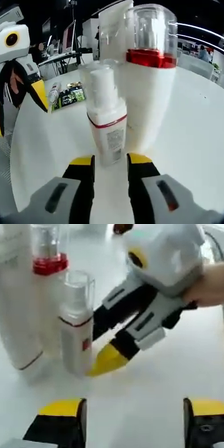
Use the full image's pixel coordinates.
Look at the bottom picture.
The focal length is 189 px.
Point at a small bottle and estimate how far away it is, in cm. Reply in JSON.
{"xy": [77, 323], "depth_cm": 16.5}
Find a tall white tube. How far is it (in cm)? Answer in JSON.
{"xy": [8, 287], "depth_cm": 12.2}
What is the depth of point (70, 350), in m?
0.186
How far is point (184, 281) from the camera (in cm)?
18.4
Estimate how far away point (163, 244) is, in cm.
16.2
